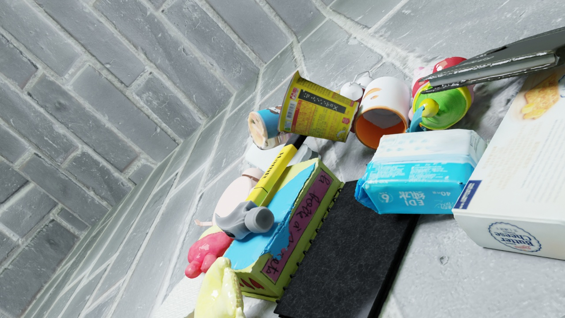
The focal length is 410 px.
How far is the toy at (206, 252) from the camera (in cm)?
69.0
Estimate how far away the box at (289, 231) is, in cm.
64.5
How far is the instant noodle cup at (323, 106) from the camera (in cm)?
65.7
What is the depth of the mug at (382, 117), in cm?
66.7
